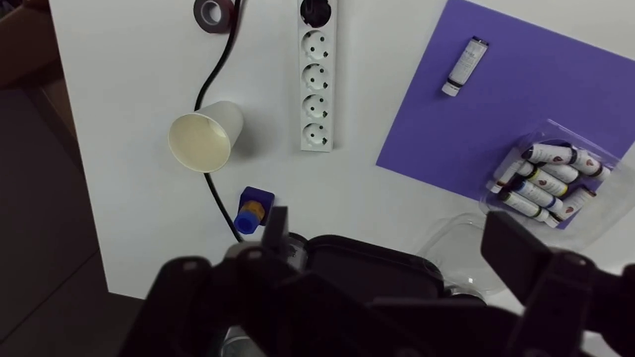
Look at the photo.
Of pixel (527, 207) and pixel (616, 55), pixel (527, 207) is higher.
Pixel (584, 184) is 29mm above the tabletop.
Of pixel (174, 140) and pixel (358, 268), pixel (358, 268) is lower.
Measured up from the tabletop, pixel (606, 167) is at 20mm.
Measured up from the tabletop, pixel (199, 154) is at 98mm.
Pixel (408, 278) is 39mm above the tabletop.
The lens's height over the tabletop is 543mm.
